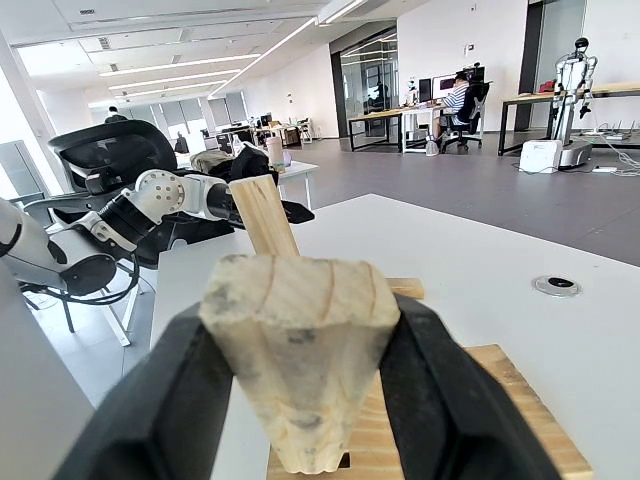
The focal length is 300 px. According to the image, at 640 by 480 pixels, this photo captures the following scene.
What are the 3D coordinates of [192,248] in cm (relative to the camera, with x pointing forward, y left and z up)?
(83.5, 33.6, 5.2)

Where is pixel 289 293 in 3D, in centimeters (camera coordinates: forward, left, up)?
(7.4, 0.6, -0.6)

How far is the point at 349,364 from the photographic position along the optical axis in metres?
0.080

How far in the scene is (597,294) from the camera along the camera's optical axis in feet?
1.201

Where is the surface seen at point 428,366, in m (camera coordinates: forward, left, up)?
(0.061, -0.023, -0.020)

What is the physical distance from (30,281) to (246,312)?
1.362 ft

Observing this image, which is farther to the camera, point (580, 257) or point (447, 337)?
point (580, 257)

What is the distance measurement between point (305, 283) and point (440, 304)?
381 mm

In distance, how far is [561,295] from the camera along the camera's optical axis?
0.380m

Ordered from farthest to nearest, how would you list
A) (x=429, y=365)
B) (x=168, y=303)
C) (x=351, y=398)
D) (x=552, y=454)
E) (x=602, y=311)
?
1. (x=168, y=303)
2. (x=602, y=311)
3. (x=552, y=454)
4. (x=351, y=398)
5. (x=429, y=365)

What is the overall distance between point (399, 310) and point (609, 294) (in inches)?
17.35

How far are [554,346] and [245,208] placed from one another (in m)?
0.340

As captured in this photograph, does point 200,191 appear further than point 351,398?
Yes

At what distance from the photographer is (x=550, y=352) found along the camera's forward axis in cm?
31.0

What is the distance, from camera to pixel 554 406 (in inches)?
10.37

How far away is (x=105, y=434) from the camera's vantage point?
0.052 metres

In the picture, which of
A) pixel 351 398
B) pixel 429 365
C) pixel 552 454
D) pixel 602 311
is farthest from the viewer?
pixel 602 311

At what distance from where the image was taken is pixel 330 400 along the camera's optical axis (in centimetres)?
9.1

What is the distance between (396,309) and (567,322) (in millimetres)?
377

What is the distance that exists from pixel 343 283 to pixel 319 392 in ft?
0.110

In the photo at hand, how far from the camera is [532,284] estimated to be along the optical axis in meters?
0.409

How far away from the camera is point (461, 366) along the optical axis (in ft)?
0.201
